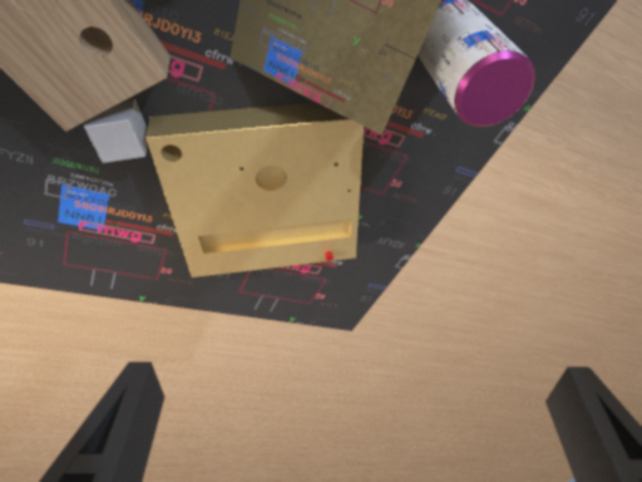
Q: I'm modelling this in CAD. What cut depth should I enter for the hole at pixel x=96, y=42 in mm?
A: 23
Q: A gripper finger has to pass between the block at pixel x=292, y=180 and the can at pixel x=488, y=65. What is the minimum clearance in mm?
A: 74
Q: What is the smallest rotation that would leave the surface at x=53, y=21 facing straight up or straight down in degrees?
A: 0
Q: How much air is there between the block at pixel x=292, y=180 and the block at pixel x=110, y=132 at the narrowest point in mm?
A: 6
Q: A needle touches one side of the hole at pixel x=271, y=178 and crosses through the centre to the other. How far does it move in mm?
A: 34
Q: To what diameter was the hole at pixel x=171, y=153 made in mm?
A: 21
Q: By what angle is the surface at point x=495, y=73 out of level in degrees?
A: 0
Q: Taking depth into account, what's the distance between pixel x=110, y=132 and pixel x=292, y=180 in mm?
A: 185
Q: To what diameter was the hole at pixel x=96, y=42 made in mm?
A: 25
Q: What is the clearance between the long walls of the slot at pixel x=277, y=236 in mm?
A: 31
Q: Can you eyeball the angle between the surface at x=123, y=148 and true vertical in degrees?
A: 90
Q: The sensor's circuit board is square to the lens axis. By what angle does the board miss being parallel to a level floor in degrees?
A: 46
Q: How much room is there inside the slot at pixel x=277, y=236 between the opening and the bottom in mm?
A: 9
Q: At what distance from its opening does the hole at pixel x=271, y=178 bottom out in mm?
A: 10
